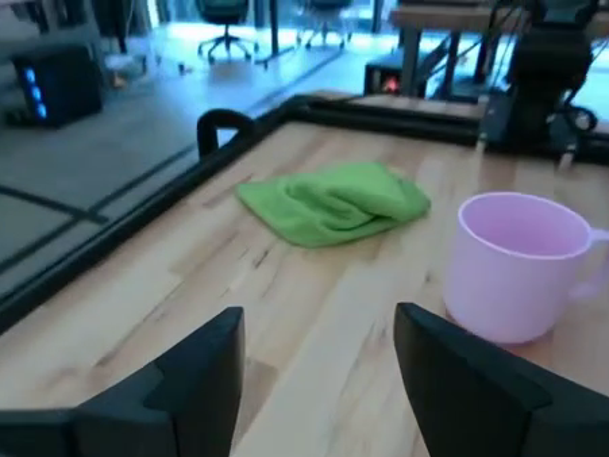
(1) Should the end effector go left or right so it's aligned with the light purple mug?
Solution: Right.
(2) How far are the fingers' ends from the green cloth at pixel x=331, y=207 in cm?
Solution: 33.4cm.
(3) What's the approach distance from the fingertips to the light purple mug in cm?
Solution: 23.0cm.
